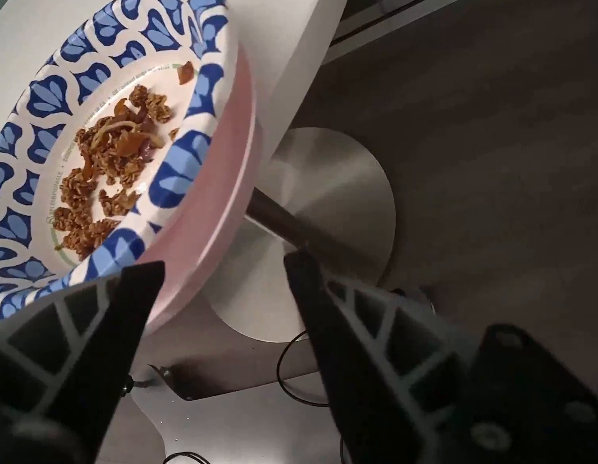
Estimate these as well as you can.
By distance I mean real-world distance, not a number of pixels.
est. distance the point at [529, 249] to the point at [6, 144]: 32.5 inches
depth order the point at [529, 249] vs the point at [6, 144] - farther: the point at [529, 249]
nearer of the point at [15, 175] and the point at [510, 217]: the point at [15, 175]
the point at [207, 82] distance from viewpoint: 4.7 inches
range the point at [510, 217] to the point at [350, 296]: 31.1 inches
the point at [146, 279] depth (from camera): 4.1 inches
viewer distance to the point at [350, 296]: 4.0 inches
